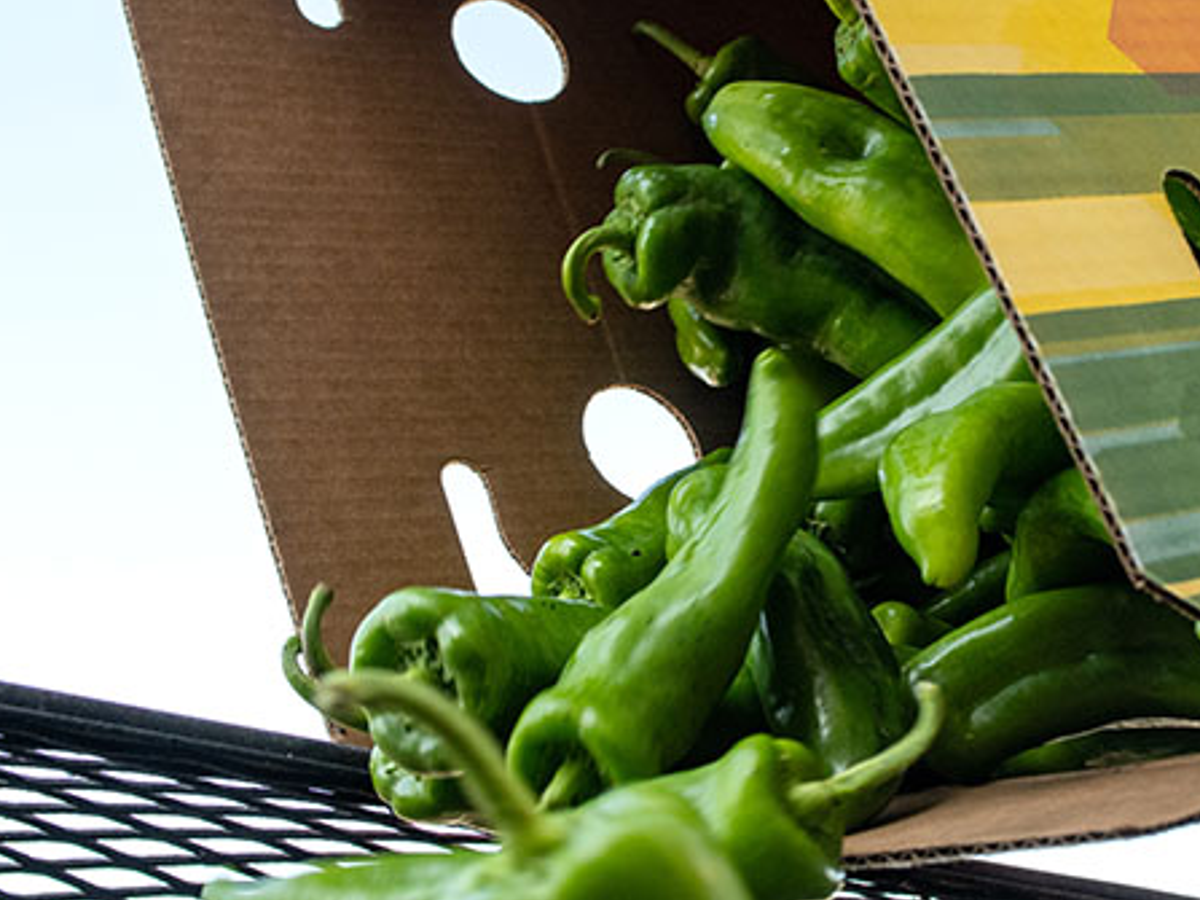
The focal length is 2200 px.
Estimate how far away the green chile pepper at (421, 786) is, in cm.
93.7
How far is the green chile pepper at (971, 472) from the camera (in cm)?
96.0
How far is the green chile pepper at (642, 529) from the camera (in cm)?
110.6
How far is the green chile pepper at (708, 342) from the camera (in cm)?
128.7
